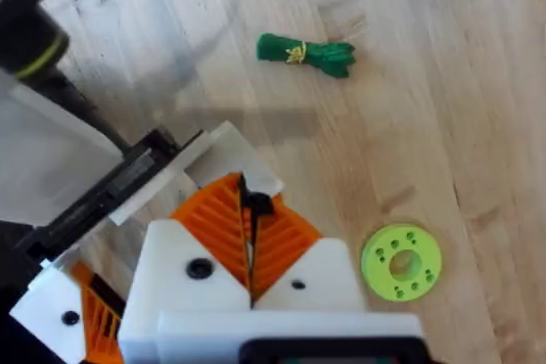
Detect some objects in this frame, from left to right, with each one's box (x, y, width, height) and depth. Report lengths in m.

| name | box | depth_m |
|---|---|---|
| green tied bundle | [257, 33, 99, 45] | 0.363 |
| lime green plastic ring | [361, 224, 81, 78] | 0.431 |

